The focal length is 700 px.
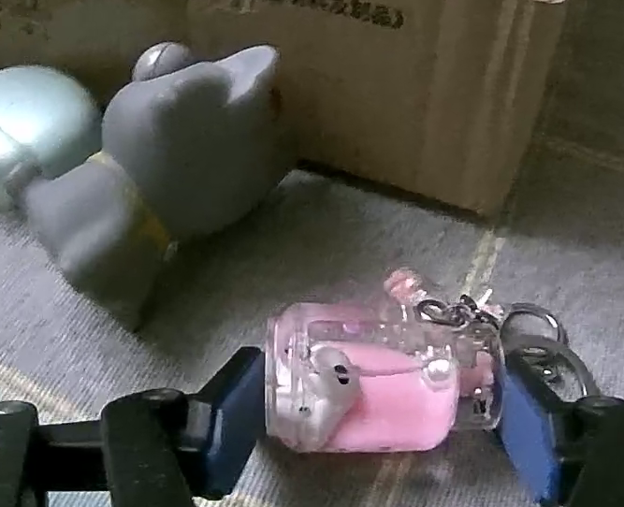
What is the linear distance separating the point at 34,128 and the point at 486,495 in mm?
161

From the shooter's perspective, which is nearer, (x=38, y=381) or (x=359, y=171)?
(x=38, y=381)

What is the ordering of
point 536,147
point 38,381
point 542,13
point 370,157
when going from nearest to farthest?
1. point 542,13
2. point 38,381
3. point 370,157
4. point 536,147

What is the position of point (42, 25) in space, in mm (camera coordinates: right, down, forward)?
(-91, -73, 209)

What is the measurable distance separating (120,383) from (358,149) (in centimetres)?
9.1

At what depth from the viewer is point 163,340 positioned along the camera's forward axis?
0.575ft

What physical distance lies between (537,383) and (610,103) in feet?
0.556

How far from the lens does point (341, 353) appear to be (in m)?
0.131

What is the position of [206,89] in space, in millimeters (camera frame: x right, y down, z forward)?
(-24, -37, 154)

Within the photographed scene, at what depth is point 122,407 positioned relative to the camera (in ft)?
0.330

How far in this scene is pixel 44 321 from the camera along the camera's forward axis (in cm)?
17.8

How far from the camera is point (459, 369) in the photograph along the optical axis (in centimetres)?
13.0

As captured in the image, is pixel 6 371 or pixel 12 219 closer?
pixel 6 371

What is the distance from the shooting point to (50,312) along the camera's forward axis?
17.9 cm

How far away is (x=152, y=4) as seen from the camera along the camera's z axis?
0.185m

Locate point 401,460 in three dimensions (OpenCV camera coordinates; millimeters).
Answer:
(20, 48, 156)

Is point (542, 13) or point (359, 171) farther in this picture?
point (359, 171)

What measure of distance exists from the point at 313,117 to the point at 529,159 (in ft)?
0.251

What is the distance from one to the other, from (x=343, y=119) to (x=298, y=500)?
10.1cm

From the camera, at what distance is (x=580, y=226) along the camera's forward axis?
202mm

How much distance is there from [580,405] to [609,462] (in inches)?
0.93

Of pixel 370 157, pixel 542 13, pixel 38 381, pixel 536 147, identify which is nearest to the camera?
pixel 542 13

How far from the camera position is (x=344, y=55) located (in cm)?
17.3
